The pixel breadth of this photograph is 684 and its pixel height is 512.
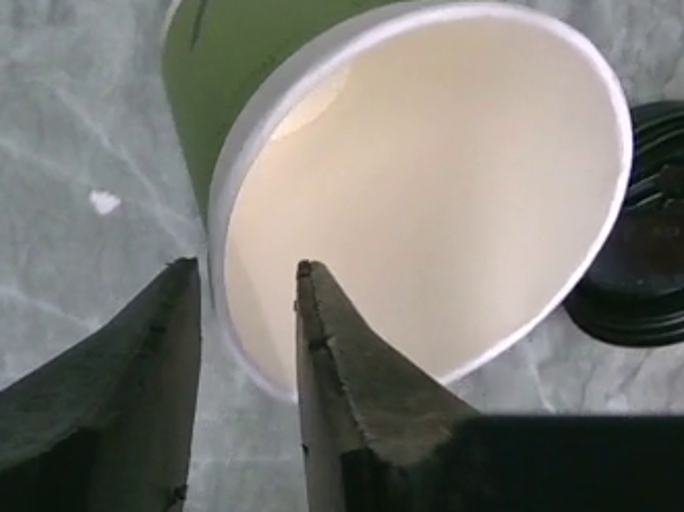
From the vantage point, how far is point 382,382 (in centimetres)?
9.2

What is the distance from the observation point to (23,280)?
274 mm

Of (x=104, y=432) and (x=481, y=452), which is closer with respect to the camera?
(x=481, y=452)

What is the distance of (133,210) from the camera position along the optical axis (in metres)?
0.27

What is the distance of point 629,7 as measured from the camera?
266mm

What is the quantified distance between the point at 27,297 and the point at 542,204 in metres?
0.18

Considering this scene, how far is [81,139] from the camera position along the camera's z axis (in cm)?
25.1

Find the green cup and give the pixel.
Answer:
(243, 32)

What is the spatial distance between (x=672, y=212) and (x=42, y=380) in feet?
0.81

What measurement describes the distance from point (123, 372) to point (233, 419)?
0.24 metres

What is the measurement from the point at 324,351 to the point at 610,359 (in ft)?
0.89

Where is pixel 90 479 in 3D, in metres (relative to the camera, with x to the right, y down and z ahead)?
(-0.022, 0.020, 0.072)

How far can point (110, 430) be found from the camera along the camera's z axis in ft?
0.26

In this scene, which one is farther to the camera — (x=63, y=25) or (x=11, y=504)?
(x=63, y=25)

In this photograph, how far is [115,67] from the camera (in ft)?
0.79

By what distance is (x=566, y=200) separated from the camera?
0.18 m

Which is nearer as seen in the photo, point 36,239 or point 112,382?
point 112,382

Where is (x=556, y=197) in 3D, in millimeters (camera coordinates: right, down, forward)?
(47, -13, 183)
